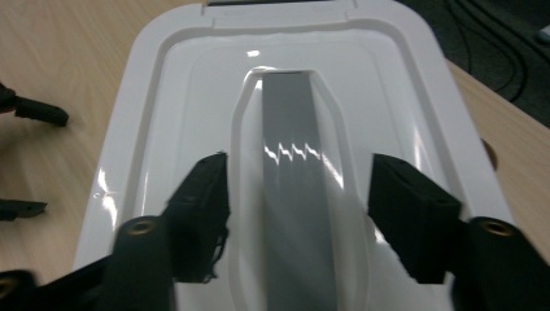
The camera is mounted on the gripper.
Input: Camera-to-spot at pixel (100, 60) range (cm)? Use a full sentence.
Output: From where the picture was taken, the spot at pixel (100, 60) is about 33.3 cm away.
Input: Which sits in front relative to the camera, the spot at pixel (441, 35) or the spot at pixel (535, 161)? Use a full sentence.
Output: Measured from the camera, the closer of the spot at pixel (441, 35) and the spot at pixel (535, 161) is the spot at pixel (535, 161).
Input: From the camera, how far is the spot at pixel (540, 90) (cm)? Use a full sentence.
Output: The spot at pixel (540, 90) lies at roughly 107.8 cm from the camera.
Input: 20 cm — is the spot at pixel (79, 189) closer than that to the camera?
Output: No.
